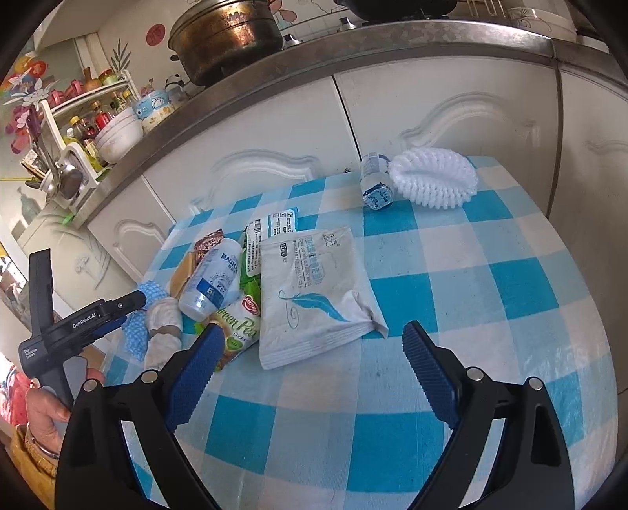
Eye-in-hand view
How wide must the gripper open to fit around the white wipes packet near (314, 290)?
a. 3.5 inches
b. 1.6 inches

a. 3.5 inches

Checking: how far is the white brush near (434, 181) from my camera right now?
a. 2.2 inches
b. 3.4 inches
c. 8.3 inches
d. 5.3 inches

c. 8.3 inches

